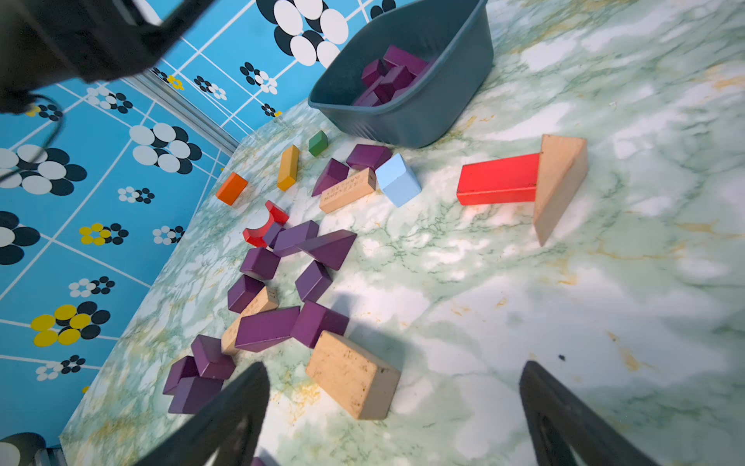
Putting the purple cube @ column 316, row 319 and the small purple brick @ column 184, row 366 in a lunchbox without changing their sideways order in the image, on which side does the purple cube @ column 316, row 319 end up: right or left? Right.
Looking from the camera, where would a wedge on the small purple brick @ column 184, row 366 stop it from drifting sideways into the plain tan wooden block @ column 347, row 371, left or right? Right.
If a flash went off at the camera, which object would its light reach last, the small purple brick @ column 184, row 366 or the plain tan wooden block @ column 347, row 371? The small purple brick.
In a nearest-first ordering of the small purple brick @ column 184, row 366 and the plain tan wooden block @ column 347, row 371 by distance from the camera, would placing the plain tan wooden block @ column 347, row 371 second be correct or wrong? Wrong.
